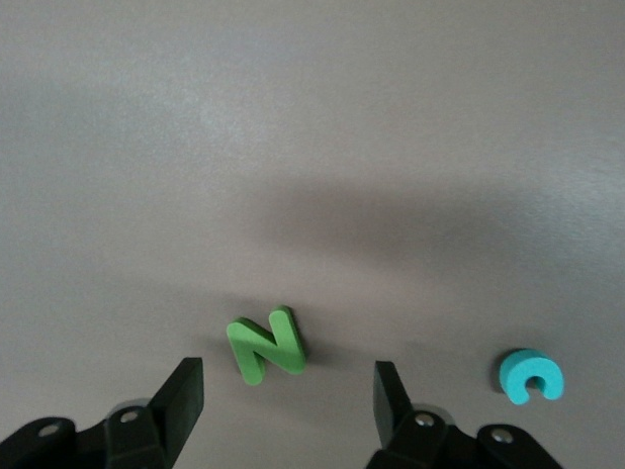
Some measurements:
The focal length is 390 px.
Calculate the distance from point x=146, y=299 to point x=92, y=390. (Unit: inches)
It comes to 2.2 inches.
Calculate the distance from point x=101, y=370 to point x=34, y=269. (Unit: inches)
It comes to 2.2 inches.
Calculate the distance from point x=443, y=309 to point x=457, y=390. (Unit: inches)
It comes to 1.6 inches.
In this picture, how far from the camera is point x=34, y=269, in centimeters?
The depth is 18.2 centimeters.
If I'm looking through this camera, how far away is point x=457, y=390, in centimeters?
Maybe 18.1 centimeters.
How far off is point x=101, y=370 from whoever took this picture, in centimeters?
Roughly 18.8 centimeters from the viewpoint.
